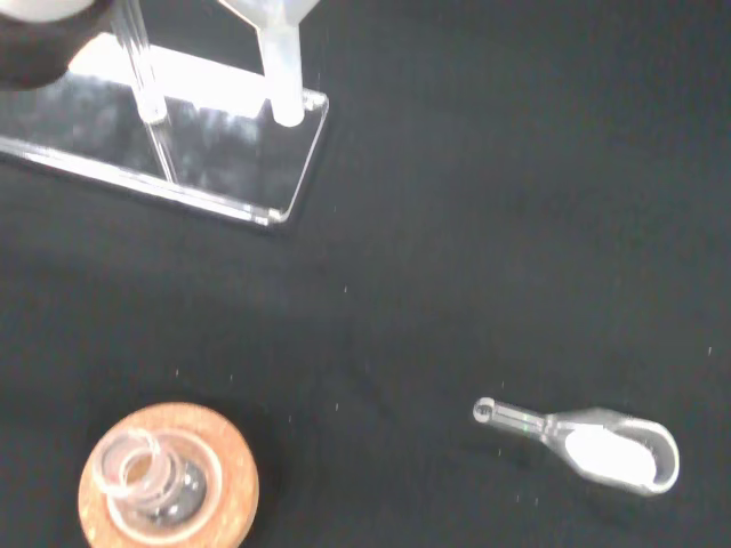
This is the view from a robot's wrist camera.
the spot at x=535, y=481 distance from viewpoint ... 364 mm
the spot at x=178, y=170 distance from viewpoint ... 421 mm
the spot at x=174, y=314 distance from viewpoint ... 384 mm
